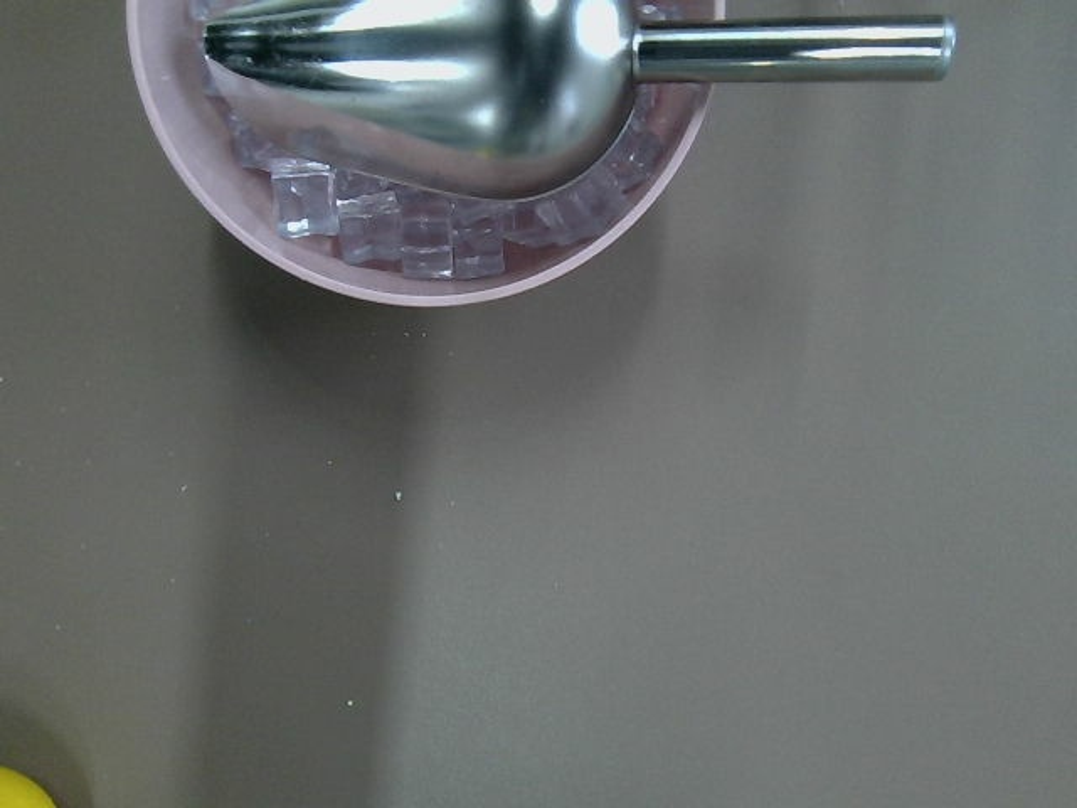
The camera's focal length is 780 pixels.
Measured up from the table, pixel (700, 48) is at 11.2 cm.
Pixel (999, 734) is 0.0 cm above the table.
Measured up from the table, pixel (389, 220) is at 5.3 cm.
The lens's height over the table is 35.8 cm.
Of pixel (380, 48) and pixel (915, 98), pixel (915, 98) is lower.
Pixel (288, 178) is 6.9 cm above the table.
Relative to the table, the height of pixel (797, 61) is 11.8 cm.
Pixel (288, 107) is 8.4 cm above the table.
